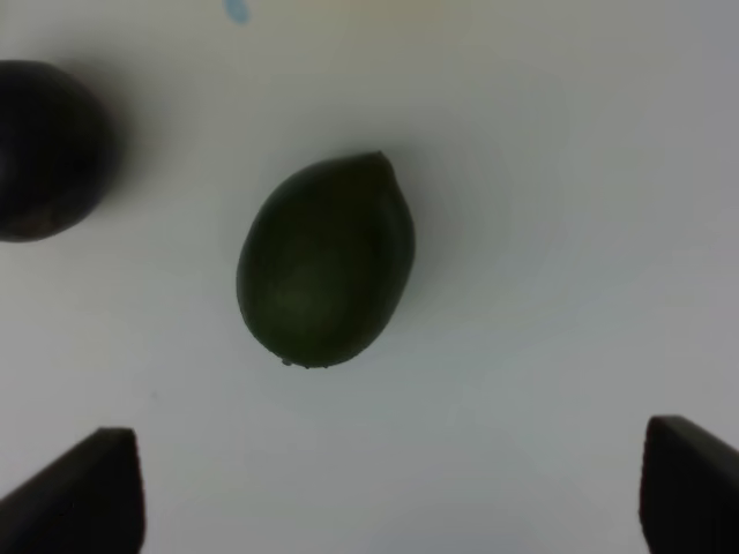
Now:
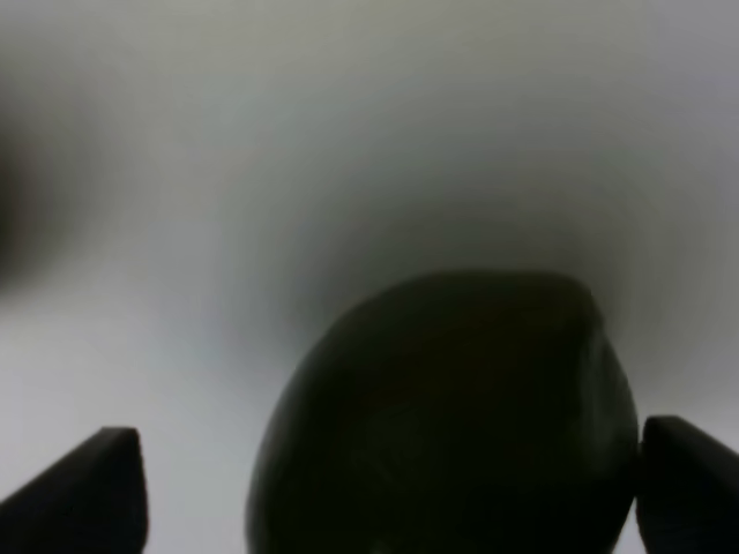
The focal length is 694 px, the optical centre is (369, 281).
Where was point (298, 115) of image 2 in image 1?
[249, 105]
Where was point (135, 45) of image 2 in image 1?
[173, 70]
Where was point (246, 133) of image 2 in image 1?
[223, 113]
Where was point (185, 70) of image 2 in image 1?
[196, 82]
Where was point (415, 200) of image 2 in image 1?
[306, 149]
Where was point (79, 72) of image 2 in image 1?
[144, 82]
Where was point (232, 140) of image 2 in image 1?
[216, 117]
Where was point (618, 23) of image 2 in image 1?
[394, 65]
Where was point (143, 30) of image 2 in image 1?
[178, 63]
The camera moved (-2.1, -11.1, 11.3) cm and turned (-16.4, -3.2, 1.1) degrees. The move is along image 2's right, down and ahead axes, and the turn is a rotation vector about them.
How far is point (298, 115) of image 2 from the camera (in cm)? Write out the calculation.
In image 1: (249, 105)
Lens distortion: small
Without the rotation = (249, 105) rotated by (16.4, 3.2, -1.1) degrees = (271, -125)
Disparity in y = -125 - 115 = -240 px
Pixels from centre = -125 - 281 = -406 px
Depth = (focal length * move down - pixels from centre * move ahead) / disparity = (694 * (-11.1) - (-406) * 11.3) / (-240) = (-7703.4 - (-4587.8)) / (-240) = -3115.6 / (-240) = 13.0 cm
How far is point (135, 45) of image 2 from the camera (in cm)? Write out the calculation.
In image 1: (173, 70)
Lens distortion: small
Without the rotation = (173, 70) rotated by (16.4, 3.2, -1.1) degrees = (183, -165)
Disparity in y = -165 - 45 = -210 px
Pixels from centre = -165 - 281 = -446 px
Depth = (focal length * move down - pixels from centre * move ahead) / disparity = (694 * (-11.1) - (-446) * 11.3) / (-210) = (-7703.4 - (-5039.8)) / (-210) = -2663.6 / (-210) = 12.7 cm
